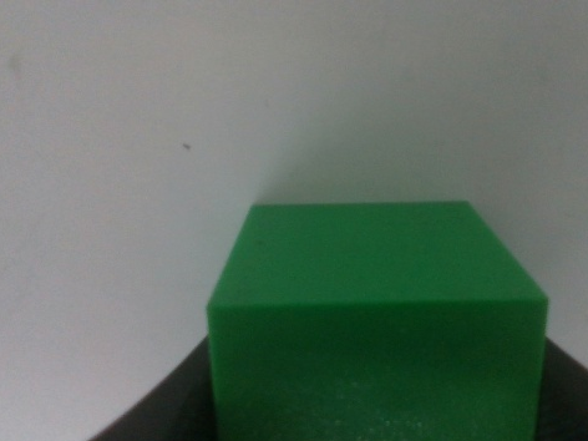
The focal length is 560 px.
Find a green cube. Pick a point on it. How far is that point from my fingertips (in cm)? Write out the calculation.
Where the fingertips would meet: pixel (377, 362), depth ≈ 11.9 cm
Green cube: pixel (376, 309), depth ≈ 8.6 cm
Forward = object depth - fingertip depth = 8.6 - 11.9 = -3.3 cm
Right of the fingertips ≈ -0.1 cm
Down from the fingertips ≈ -1.6 cm
Straight-line distance = √(forward² + right² + down²) = √((-3.3)² + (-0.1)² + (-1.6)²) = 3.7 cm
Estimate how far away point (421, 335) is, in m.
0.09
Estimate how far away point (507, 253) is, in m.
0.11
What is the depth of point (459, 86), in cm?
12.6
